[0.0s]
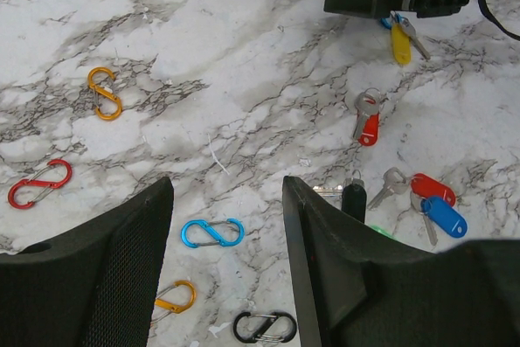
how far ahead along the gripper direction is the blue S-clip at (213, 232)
42 mm
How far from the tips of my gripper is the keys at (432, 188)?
261 mm
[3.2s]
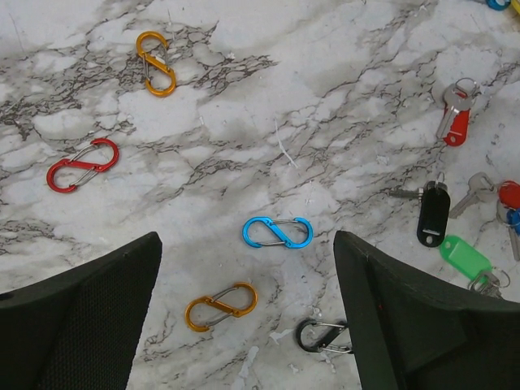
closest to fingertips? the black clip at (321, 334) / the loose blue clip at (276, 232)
The loose blue clip
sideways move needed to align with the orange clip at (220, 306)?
Left by 22 mm
